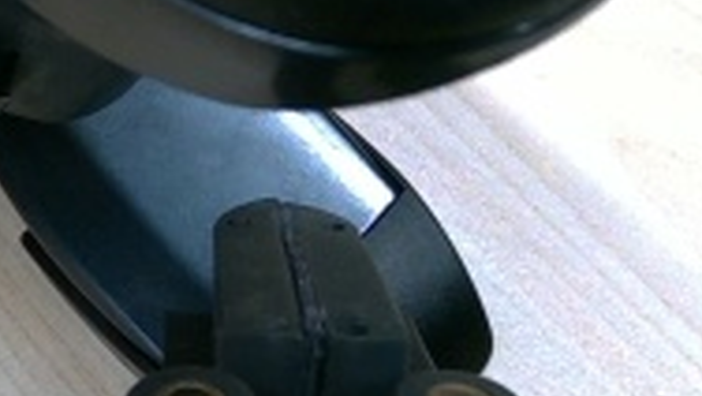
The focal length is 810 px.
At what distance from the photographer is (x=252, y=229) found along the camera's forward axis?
0.094 meters

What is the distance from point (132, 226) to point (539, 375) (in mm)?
66

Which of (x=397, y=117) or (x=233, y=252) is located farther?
(x=397, y=117)

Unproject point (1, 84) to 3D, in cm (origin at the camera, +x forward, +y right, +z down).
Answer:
(9.1, -4.1, -1.4)

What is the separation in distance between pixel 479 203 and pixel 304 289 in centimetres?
6.3

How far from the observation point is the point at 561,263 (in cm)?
13.8

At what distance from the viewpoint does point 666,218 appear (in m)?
0.143

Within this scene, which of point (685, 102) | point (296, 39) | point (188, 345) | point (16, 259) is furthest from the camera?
point (685, 102)

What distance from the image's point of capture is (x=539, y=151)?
145 mm

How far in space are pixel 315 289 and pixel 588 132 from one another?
0.262ft

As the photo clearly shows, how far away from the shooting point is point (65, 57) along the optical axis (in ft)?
0.301

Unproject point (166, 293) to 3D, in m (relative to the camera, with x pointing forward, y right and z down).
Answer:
(0.095, -0.022, 0.011)

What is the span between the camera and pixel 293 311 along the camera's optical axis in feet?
0.259

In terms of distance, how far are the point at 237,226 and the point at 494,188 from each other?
0.060m

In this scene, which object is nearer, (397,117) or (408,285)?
(408,285)

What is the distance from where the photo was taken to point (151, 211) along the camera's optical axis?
0.118 meters

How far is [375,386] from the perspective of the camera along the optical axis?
0.076m

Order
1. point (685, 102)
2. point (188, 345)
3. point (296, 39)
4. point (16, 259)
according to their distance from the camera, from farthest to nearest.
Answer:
point (685, 102) > point (16, 259) > point (188, 345) > point (296, 39)

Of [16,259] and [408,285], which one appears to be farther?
[16,259]

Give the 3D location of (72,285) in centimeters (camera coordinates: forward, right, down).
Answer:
(12.4, -4.4, 1.4)

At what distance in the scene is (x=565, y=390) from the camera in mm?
129

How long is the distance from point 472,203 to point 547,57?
32mm
